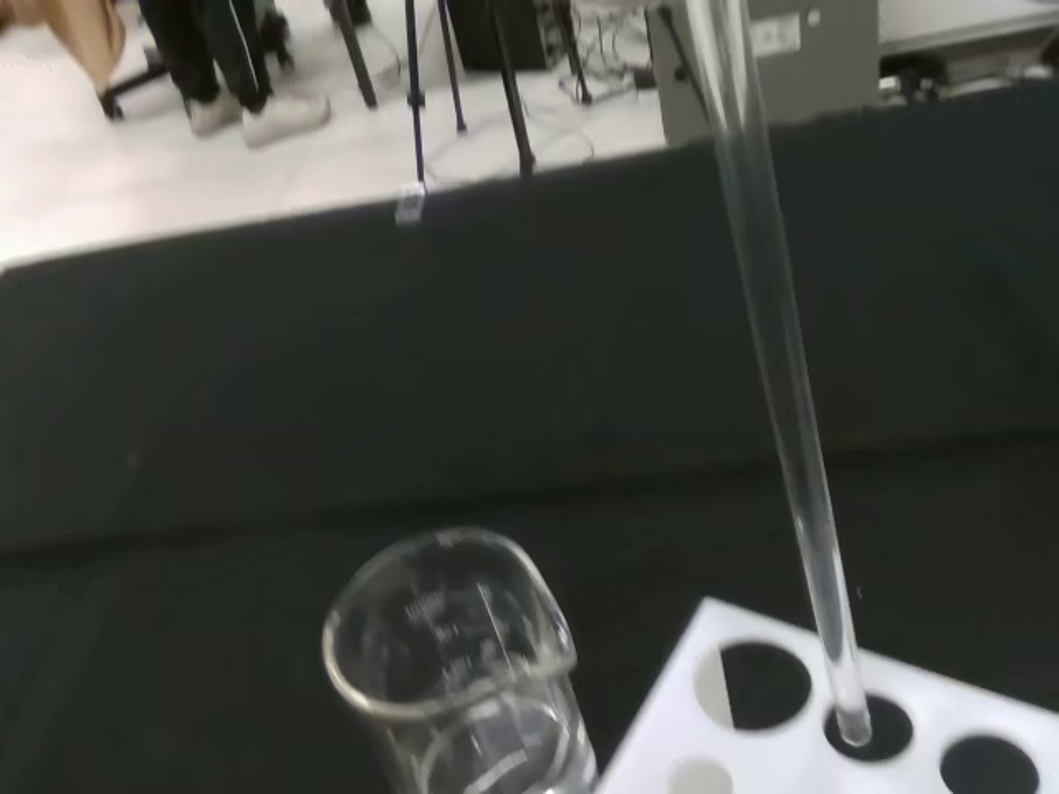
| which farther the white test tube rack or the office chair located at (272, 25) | The office chair. |
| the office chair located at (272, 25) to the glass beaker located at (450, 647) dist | 3379 mm. |
